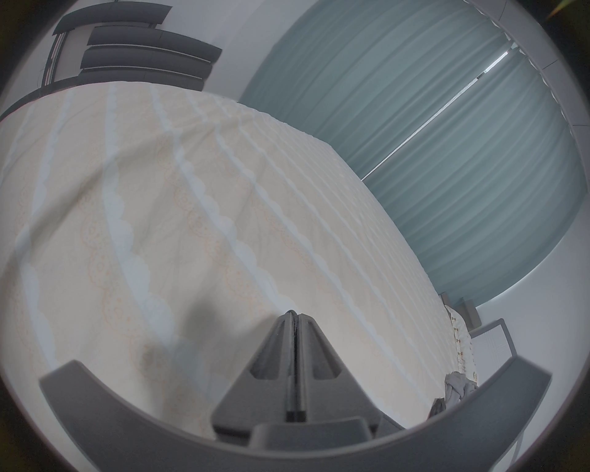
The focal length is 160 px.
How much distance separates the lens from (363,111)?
0.974 meters

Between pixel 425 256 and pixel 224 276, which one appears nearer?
pixel 224 276

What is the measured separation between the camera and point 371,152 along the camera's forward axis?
1.064 m

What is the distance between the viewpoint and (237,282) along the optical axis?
0.110 meters

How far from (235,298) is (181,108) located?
0.289 m

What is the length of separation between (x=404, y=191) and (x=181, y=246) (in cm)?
136.0

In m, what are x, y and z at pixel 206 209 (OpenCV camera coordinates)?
(-0.074, -0.023, 0.125)

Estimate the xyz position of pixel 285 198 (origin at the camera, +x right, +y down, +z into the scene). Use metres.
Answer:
(-0.012, -0.050, 0.214)

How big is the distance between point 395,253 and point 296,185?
42.8 centimetres

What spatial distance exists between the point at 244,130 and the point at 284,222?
8.47 inches

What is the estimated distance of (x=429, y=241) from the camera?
1043 millimetres

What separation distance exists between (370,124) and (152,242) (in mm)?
1413

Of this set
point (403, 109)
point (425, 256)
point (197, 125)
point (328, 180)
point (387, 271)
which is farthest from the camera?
point (425, 256)

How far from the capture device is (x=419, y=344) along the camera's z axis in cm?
25.0

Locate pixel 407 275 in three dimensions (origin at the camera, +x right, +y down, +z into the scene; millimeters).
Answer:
(373, 133, 447)

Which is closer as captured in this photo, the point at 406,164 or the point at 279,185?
the point at 279,185

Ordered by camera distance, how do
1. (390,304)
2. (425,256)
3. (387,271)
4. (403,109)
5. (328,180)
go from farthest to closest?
(425,256)
(403,109)
(328,180)
(387,271)
(390,304)

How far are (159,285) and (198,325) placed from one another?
3.3cm

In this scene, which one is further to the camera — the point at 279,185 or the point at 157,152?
the point at 279,185

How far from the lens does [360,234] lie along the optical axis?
0.328 m

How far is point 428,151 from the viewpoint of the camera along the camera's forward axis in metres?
0.847

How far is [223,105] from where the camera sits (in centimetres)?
27.6

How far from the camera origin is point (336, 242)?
23.5cm
